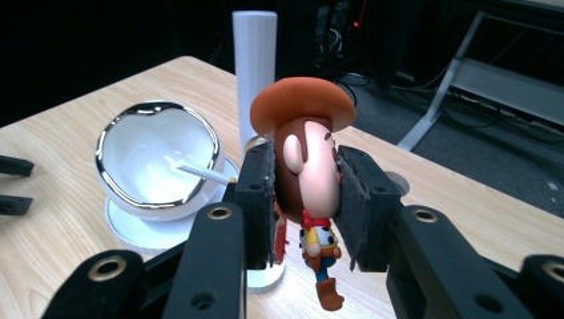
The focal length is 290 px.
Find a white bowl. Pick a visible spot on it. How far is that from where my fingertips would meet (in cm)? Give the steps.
Where the fingertips would meet: at (304, 176), depth: about 11.2 cm
White bowl: at (158, 136), depth: about 35.0 cm
Forward = object depth - fingertip depth = 35.0 - 11.2 = 23.8 cm
Right of the fingertips: about -15.8 cm
Down from the fingertips: about -3.4 cm
Straight-line distance = sqrt(forward^2 + right^2 + down^2) = sqrt(23.8^2 + (-15.8)^2 + (-3.4)^2) = 28.8 cm
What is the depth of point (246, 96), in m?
0.15
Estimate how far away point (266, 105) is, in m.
0.11
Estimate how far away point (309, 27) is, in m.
1.46
